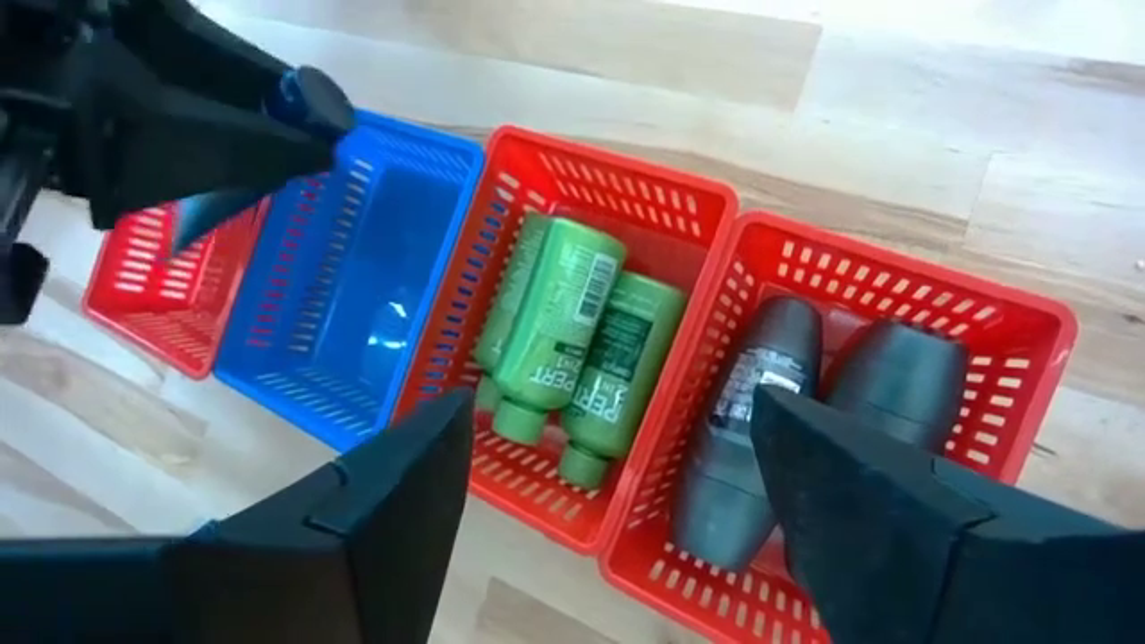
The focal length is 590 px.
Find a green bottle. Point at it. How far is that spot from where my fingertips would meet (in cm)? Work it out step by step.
Where the fingertips would meet: pixel (626, 420), depth ≈ 10.9 cm
Green bottle: pixel (602, 417), depth ≈ 25.8 cm
Forward = object depth - fingertip depth = 25.8 - 10.9 = 14.9 cm
Right of the fingertips ≈ 0.4 cm
Down from the fingertips ≈ 2.4 cm
Total distance = √(forward² + right² + down²) = √(14.9² + 0.4² + 2.4²) = 15.1 cm
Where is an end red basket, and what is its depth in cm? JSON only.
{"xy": [777, 256], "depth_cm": 23.9}
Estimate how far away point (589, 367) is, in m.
0.263
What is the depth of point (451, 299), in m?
0.269
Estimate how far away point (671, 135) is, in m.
0.292
